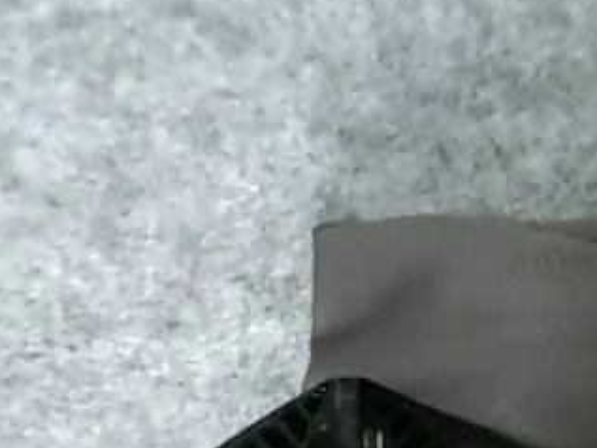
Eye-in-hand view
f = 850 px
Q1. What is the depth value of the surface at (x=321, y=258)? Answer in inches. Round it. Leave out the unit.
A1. 5

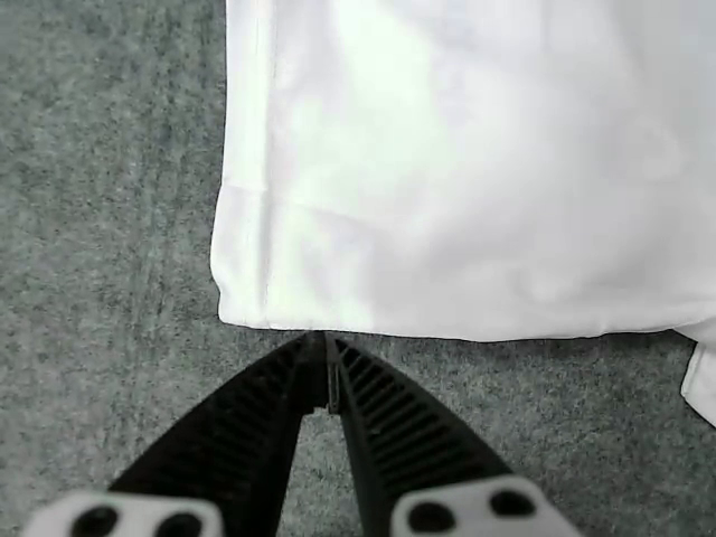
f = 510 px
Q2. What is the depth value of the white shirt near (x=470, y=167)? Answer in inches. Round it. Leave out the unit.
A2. 7

